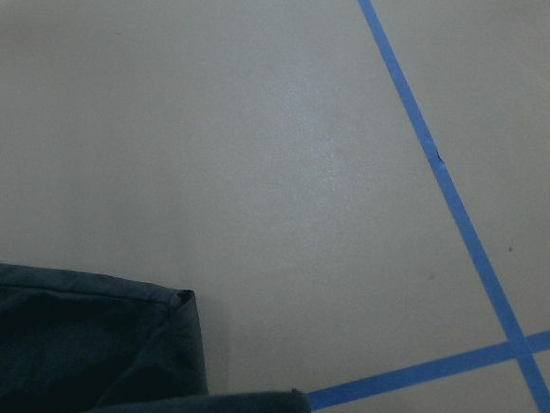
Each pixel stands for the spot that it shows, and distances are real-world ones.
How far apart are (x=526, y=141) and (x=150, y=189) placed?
0.893ft

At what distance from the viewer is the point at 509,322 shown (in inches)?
10.46

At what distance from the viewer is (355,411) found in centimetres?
24.9

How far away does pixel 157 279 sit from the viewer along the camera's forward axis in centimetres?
28.5

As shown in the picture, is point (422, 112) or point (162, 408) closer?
point (162, 408)

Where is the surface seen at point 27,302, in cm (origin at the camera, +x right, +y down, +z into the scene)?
(-15.6, 6.1, 27.4)

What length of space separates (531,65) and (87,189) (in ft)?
1.154

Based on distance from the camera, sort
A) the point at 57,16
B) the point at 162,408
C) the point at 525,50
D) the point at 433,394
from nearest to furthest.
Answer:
the point at 162,408, the point at 433,394, the point at 525,50, the point at 57,16

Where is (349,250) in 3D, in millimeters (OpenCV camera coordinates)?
(49, 29, 289)

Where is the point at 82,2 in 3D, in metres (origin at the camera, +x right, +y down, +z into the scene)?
(-0.176, -0.187, 0.397)

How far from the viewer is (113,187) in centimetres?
31.6

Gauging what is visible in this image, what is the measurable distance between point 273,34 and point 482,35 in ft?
0.560

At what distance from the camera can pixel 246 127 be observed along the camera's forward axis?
33.3 cm

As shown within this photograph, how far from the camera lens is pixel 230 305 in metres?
0.277

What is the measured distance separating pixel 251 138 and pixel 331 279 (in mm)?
121

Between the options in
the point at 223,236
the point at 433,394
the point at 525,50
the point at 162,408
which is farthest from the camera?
the point at 525,50

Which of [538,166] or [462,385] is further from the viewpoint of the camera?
[538,166]

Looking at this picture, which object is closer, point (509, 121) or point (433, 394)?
point (433, 394)

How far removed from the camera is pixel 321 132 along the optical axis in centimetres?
32.8

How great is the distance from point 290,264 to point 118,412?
139 millimetres

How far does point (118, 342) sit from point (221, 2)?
297mm

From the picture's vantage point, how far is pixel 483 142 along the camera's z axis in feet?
1.042

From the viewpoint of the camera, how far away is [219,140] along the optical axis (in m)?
0.329
